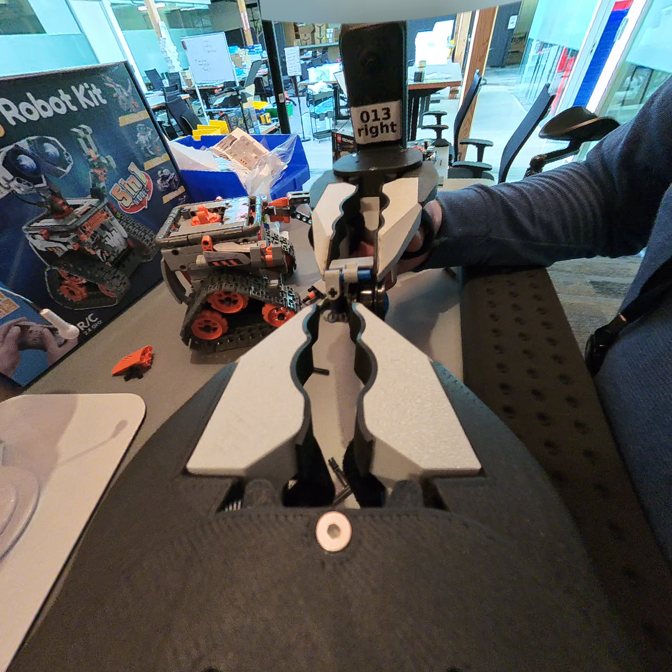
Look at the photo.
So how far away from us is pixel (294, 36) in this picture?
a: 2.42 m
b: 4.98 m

b

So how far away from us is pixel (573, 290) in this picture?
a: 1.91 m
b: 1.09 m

a

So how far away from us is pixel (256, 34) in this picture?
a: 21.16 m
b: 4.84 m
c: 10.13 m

b

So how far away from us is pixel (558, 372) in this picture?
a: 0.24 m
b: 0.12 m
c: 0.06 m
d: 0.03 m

a

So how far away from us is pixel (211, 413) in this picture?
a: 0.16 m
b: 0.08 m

b

